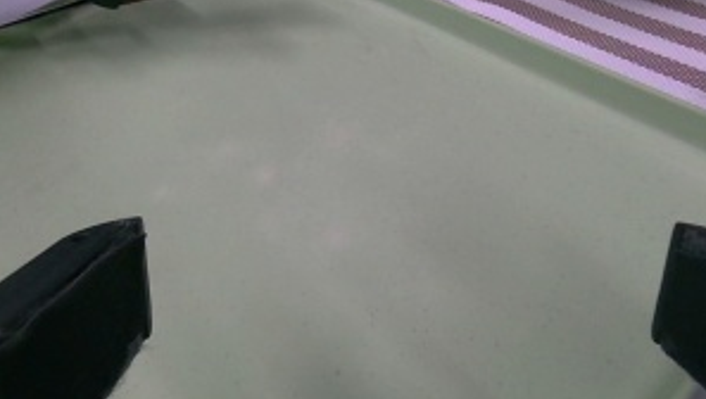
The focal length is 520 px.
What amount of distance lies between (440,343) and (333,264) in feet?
0.146

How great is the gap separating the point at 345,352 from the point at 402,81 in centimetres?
12.7

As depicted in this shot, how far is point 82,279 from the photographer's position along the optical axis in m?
0.067

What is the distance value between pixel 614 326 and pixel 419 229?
0.066m

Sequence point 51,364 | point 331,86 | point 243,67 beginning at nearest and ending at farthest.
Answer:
point 51,364
point 331,86
point 243,67

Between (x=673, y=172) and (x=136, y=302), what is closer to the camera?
(x=136, y=302)

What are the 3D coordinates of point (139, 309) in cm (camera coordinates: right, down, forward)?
(-3.4, 1.7, 8.1)

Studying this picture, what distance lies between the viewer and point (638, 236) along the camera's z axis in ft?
0.534

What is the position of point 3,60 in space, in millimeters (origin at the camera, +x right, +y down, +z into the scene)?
(-210, -84, 305)

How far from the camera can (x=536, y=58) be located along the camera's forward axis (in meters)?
0.219

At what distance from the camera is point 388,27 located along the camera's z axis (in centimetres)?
26.0

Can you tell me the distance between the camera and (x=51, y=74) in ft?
0.940

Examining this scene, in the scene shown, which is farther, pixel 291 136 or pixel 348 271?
pixel 291 136

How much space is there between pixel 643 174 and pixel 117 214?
197 mm

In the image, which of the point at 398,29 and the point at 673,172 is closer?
the point at 673,172

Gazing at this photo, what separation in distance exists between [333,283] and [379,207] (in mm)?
34

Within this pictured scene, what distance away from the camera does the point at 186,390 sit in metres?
0.155

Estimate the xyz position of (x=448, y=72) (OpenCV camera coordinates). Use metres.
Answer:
(0.042, -0.056, 0.229)

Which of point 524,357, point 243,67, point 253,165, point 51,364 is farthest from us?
point 243,67

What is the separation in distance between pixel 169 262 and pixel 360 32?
14.8 cm

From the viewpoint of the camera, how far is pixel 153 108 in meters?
0.250

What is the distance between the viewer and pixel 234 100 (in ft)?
0.797

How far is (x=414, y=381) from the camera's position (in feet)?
0.478
